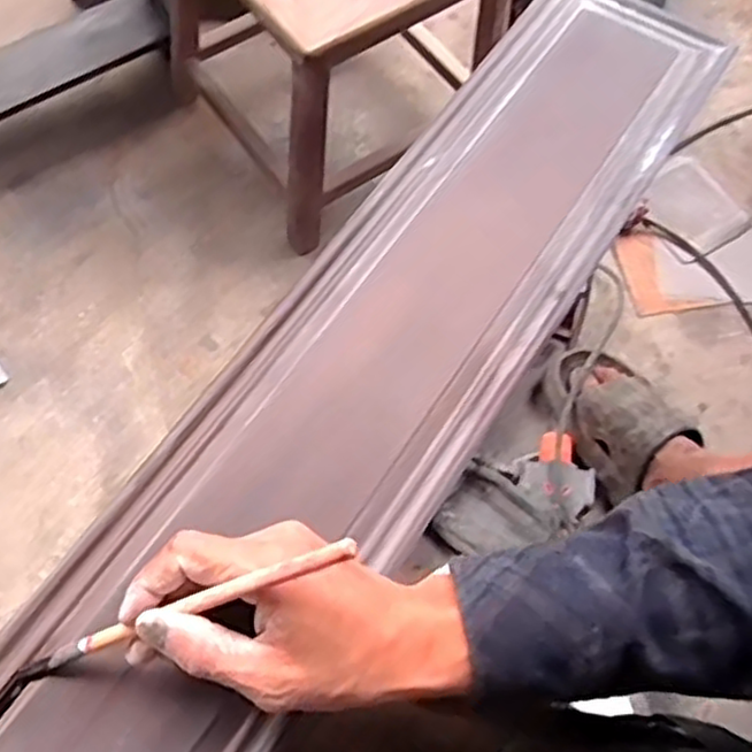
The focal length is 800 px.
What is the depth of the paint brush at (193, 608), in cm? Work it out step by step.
Opposite edges: (17, 675), (354, 544)
Real size across the line of sight: about 16.7 cm
Size in pixels = sqrt((354 - 17)^2 + (675 - 544)^2) = 362 px
Depth = focal length * real size / size in pixels = 800 * 16.7 / 362 = 36.9 cm
